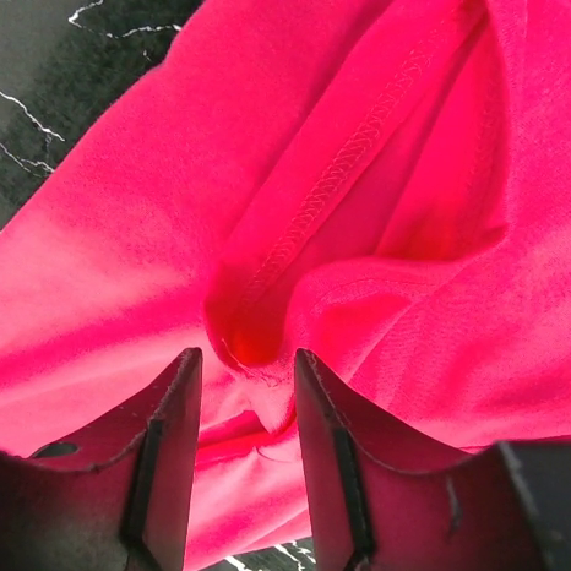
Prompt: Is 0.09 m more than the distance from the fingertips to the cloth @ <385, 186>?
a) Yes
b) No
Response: a) Yes

